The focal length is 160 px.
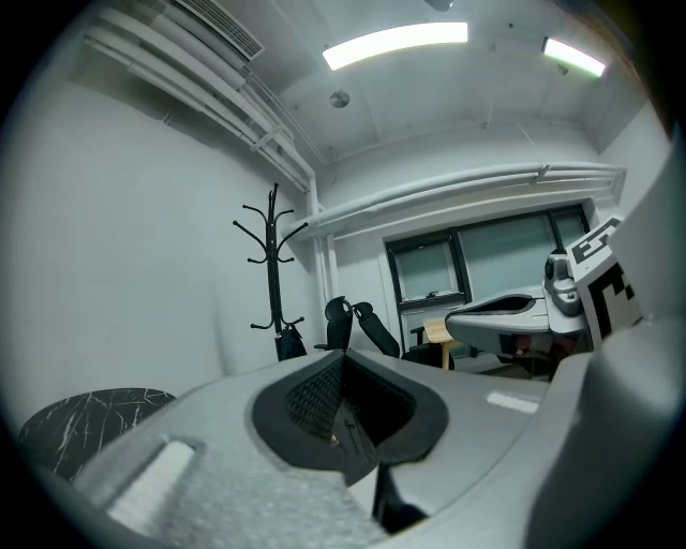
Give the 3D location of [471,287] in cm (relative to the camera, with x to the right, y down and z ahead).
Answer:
(173.6, 21.6, 185.0)

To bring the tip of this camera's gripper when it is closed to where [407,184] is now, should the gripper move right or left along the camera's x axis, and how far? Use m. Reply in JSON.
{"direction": "right", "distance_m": 0.637}

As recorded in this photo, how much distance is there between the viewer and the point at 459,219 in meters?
1.719

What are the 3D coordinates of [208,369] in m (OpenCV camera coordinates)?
(-0.996, 0.726, 0.889)

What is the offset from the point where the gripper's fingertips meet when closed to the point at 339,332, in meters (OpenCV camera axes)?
(-0.035, 0.448, 1.169)

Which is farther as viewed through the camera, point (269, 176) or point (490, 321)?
point (269, 176)

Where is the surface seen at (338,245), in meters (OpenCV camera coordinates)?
(-0.064, -0.394, 2.339)

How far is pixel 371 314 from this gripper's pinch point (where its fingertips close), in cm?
167.9

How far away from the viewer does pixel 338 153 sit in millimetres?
2287

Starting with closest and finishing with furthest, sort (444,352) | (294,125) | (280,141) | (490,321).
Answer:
(490,321) < (444,352) < (280,141) < (294,125)

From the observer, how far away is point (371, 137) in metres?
2.057

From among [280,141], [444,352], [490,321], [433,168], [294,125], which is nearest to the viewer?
[490,321]

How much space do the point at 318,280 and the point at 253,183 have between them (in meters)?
1.456

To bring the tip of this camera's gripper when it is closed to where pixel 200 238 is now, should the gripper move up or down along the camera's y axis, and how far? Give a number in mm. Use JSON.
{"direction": "up", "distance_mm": 320}

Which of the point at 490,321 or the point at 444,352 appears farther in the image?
the point at 444,352

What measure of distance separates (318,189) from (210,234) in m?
1.698

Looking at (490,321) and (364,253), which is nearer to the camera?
(490,321)

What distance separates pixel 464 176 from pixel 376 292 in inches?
64.17

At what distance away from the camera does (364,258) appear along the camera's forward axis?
7.071 ft

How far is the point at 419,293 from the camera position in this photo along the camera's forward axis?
7.073ft

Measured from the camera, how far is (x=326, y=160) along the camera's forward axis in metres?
2.230

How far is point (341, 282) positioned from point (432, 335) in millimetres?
1376

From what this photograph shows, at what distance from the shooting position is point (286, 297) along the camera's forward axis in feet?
6.187

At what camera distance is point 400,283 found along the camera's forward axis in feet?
7.431

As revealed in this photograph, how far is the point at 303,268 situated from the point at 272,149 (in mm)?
1600

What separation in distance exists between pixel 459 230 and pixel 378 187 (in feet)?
4.207

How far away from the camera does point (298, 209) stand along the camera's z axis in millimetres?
2461
